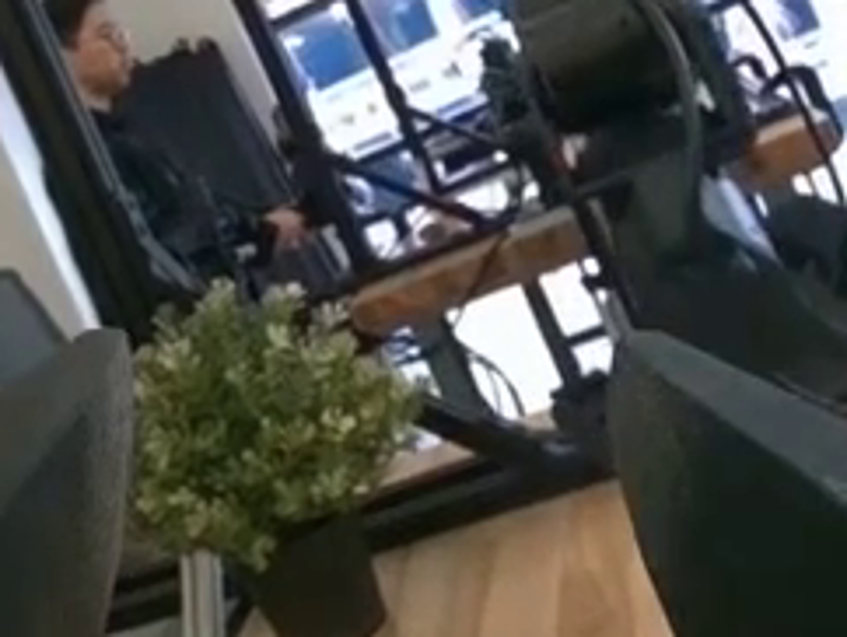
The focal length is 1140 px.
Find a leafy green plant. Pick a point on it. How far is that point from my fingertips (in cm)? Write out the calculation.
Where the fingertips would meet: at (400, 377), depth ≈ 10.9 cm
Leafy green plant: at (278, 414), depth ≈ 62.6 cm
Forward = object depth − fingertip depth = 62.6 − 10.9 = 51.7 cm
Right of the fingertips ≈ -1.7 cm
Down from the fingertips ≈ 10.8 cm
Total distance = √(forward² + right² + down²) = √(51.7² + (-1.7)² + 10.8²) = 52.8 cm
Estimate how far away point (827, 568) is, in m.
0.074
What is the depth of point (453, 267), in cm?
184.9
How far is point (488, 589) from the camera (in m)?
0.672
